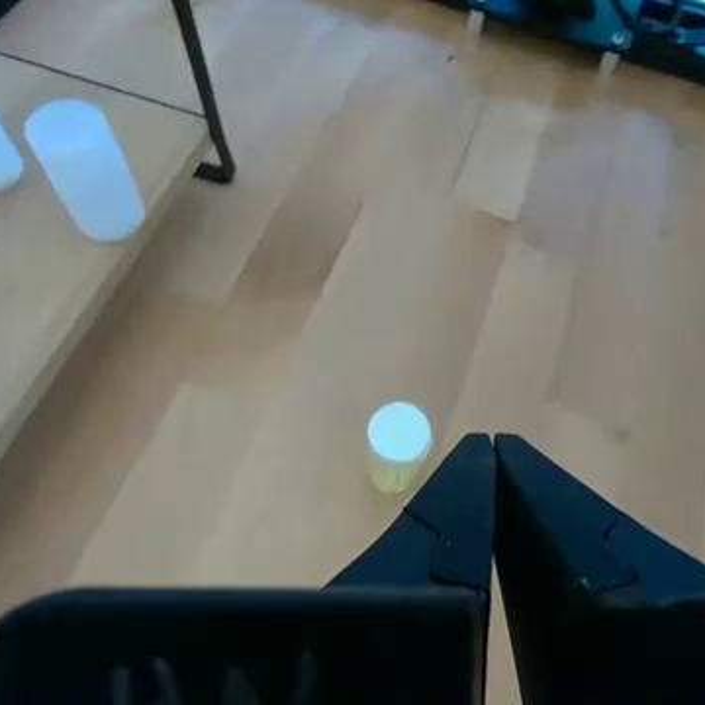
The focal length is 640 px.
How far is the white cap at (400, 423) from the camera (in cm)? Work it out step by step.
Physical span ≈ 2.6 cm
Endpoints: (400, 402), (400, 463)
Apparent span = 463 − 402 = 61 px
Distance = focal length × physical span ÷ apparent span = 640 × 2.6 ÷ 61 = 27.3 cm
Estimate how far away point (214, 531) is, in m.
0.298
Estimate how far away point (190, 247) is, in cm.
36.8
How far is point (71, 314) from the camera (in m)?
0.291
